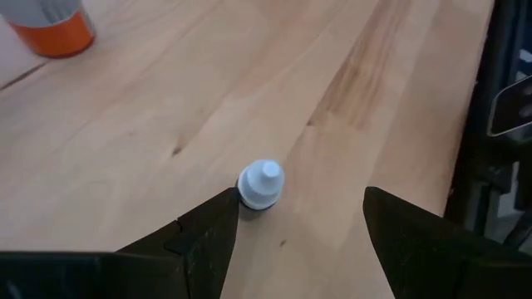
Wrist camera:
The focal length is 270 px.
The small white-capped dropper bottle seen at (261, 183) sits 4in from the camera.
